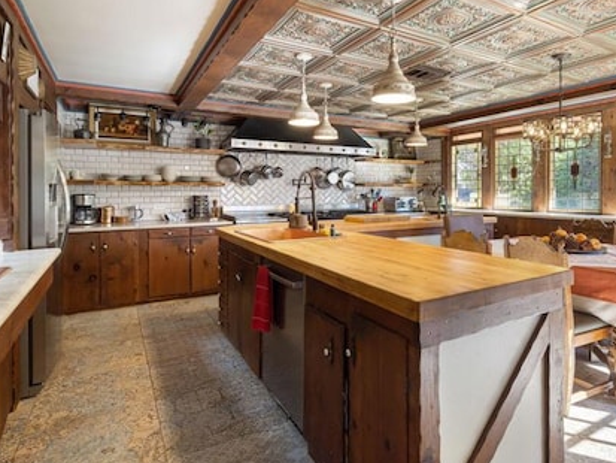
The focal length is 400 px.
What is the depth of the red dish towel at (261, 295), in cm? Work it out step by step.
Endpoints: (262, 264), (262, 333)
Physical size ≈ 39.7 cm
Size in pixels = 333 - 264 = 69 px
Distance from the camera = focal length × physical size / size in pixels = 400 × 39.7 / 69 = 230.1 cm
